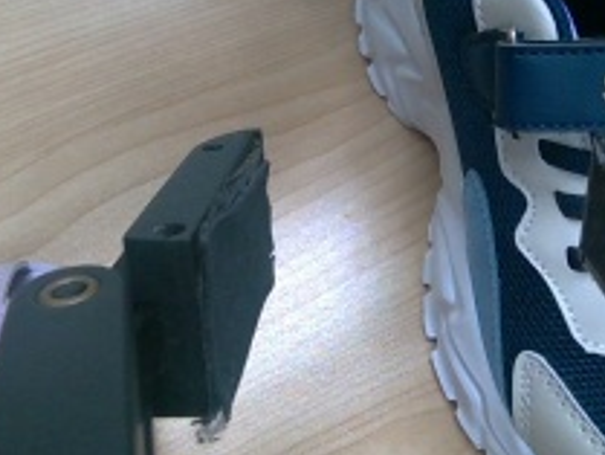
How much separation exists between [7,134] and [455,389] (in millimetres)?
166

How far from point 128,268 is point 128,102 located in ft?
0.527

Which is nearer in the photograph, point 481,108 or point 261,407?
point 481,108

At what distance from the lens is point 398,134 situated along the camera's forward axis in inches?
9.09

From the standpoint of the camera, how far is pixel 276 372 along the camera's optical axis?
0.193 m

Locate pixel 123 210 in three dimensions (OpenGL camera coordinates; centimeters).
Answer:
(-5.7, 0.6, -21.1)

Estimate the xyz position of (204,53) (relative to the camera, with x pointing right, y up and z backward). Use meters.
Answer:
(-0.036, 0.066, -0.240)

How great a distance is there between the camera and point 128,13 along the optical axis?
0.802 feet

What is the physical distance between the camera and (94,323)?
73 mm

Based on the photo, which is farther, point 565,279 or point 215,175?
point 565,279

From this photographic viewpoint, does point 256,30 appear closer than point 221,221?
No

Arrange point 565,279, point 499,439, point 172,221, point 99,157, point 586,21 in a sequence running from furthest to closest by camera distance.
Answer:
1. point 99,157
2. point 586,21
3. point 499,439
4. point 565,279
5. point 172,221

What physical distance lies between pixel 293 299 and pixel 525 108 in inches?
3.81

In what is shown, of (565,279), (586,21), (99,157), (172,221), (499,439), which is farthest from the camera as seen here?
(99,157)

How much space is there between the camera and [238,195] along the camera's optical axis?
94 mm

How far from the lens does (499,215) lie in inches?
6.35

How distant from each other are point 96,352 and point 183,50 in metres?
0.189

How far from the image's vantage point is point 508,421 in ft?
0.548

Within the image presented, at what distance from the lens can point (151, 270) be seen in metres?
0.080

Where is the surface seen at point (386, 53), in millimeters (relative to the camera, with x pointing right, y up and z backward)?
(31, 64, -225)

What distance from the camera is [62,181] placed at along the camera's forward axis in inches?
8.42

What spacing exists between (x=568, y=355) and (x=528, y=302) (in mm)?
16
